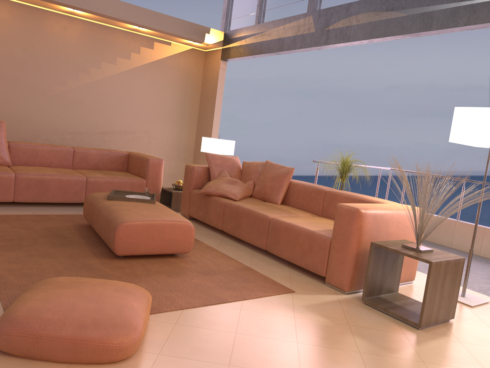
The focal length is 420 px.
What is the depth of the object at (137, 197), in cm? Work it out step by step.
Edges: (125, 195), (150, 198)
True size ~ 24.3 cm
Size in the image = sqrt((150 - 125)**2 + (198 - 195)**2) = 25 px
Distance from the camera = focal length * true size / size in the image = 420 * 24.3 / 25 = 408.2 cm
